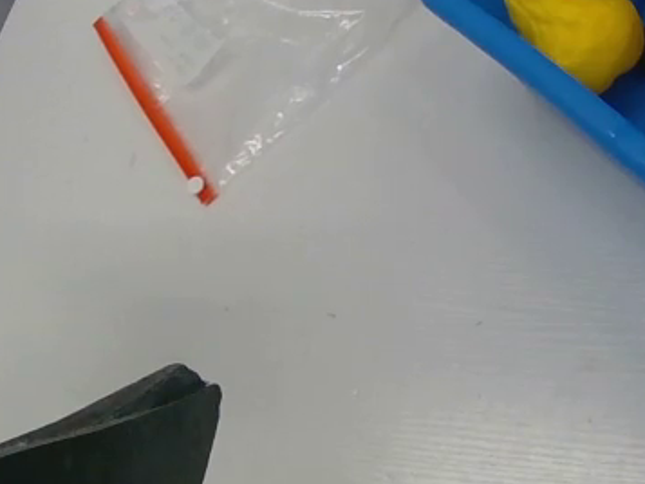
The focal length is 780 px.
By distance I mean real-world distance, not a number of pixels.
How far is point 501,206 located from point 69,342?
36.5cm

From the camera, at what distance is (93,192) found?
2.366 feet

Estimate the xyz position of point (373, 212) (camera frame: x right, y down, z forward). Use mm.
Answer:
(38, -21, 560)

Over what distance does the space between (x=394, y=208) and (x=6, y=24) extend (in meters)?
0.568

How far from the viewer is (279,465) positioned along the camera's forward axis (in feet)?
1.680

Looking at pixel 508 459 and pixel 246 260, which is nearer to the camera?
pixel 508 459

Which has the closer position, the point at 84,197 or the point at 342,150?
the point at 342,150

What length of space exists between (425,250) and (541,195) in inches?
3.37

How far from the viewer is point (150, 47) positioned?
768mm

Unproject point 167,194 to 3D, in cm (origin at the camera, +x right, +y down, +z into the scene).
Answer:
(-12.4, -3.9, 67.3)

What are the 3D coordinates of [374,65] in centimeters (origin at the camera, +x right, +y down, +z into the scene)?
(4.3, -13.7, 62.0)

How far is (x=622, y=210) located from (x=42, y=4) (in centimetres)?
68.1

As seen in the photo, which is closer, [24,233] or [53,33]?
[24,233]

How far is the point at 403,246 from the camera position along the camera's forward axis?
535 millimetres

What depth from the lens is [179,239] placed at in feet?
2.112

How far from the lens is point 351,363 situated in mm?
516

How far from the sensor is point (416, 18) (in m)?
0.619

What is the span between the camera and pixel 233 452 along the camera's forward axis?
0.534 metres

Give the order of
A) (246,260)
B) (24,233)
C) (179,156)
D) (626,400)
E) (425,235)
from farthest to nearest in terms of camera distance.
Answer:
1. (24,233)
2. (179,156)
3. (246,260)
4. (425,235)
5. (626,400)

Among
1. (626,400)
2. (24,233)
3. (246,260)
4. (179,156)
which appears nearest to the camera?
(626,400)

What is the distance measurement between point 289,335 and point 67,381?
0.200 metres

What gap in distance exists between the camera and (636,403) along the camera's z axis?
0.412m

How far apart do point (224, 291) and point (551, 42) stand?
295mm
